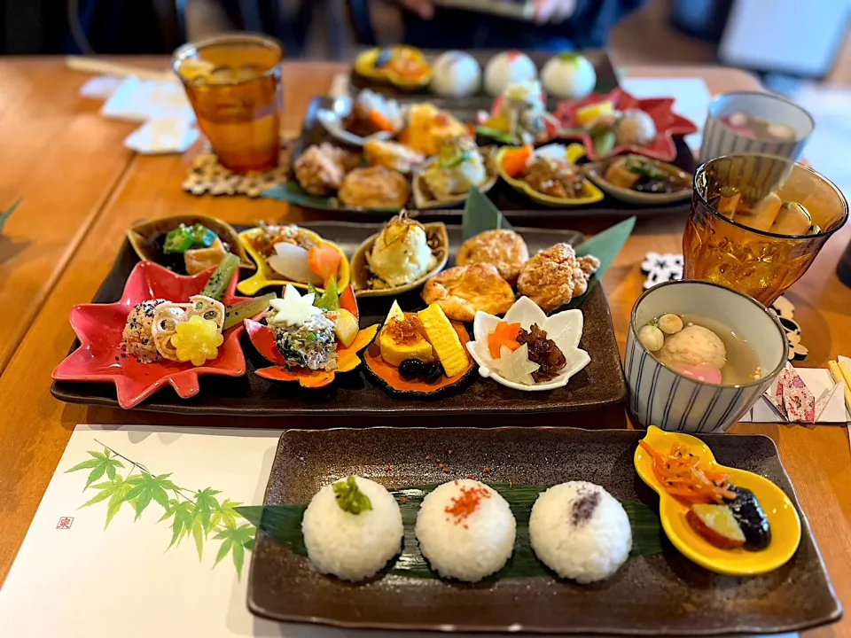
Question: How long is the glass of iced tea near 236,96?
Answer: 11.2 cm or so.

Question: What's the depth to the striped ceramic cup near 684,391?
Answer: It's about 41.7 cm away.

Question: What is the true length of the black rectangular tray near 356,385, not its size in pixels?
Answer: My estimate is 31.9 cm.

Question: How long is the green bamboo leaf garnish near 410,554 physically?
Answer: Approximately 21.1 cm.

